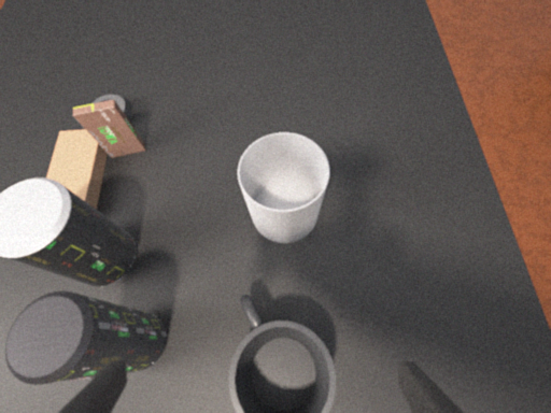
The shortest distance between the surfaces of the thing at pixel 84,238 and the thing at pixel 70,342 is 4.1 centimetres.
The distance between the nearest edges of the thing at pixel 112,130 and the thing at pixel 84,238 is 10.0 centimetres.
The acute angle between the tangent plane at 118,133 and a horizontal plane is 90 deg.
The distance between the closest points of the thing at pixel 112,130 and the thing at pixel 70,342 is 20.2 centimetres.
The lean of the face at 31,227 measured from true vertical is 90 deg.
